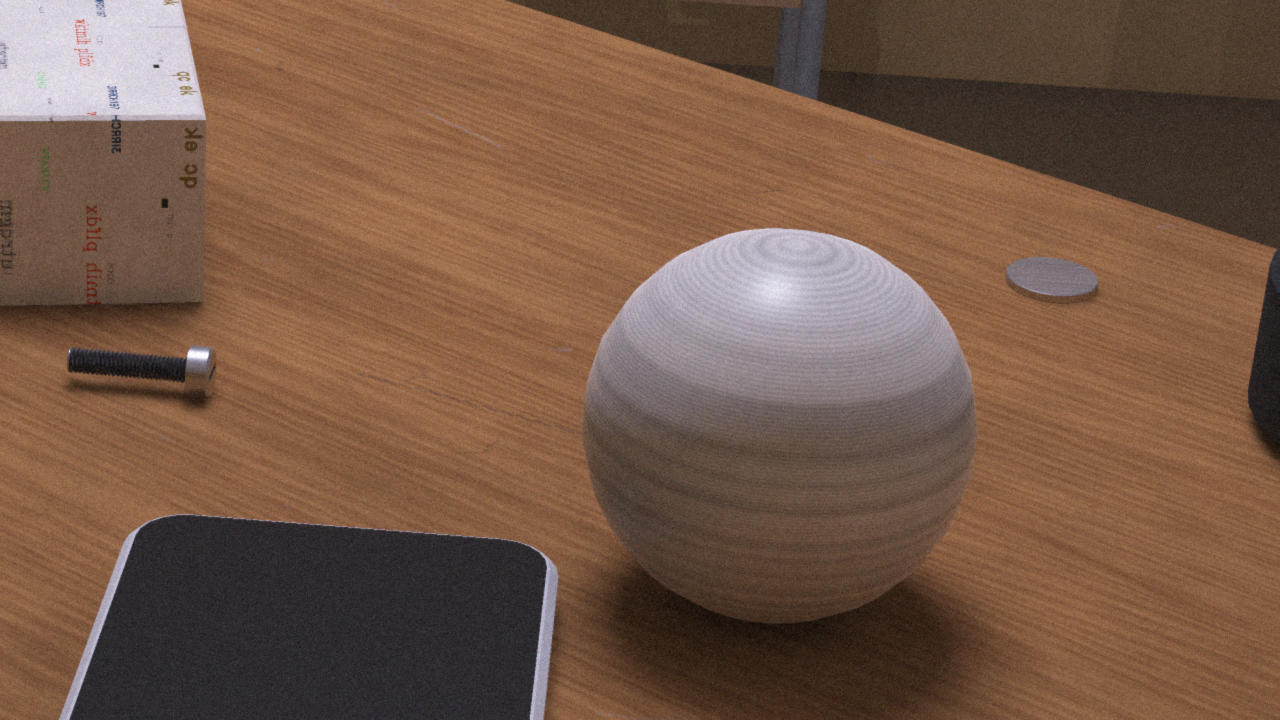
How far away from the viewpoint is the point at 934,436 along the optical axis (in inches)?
19.64

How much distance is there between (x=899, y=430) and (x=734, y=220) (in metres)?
0.19

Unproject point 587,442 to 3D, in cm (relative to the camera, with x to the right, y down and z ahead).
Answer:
(-0.9, 1.3, 51.5)

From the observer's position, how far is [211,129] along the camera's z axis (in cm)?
70.6

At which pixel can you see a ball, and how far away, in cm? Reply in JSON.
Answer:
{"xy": [779, 425], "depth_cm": 48.9}

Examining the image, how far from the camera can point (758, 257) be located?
0.50m

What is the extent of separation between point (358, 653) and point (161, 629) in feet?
0.10

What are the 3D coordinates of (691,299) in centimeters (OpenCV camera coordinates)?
(0.8, -1.0, 50.1)

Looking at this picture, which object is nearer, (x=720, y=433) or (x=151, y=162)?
(x=720, y=433)

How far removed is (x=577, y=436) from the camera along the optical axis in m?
0.58

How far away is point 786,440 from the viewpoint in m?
0.49

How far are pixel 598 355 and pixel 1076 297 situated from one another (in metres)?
0.17

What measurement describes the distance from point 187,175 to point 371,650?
0.487 feet

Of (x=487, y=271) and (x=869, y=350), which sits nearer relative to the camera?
(x=869, y=350)

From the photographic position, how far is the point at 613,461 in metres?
0.51

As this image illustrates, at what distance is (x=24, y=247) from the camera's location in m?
0.61

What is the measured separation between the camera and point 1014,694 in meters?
0.51

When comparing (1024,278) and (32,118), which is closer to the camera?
(32,118)
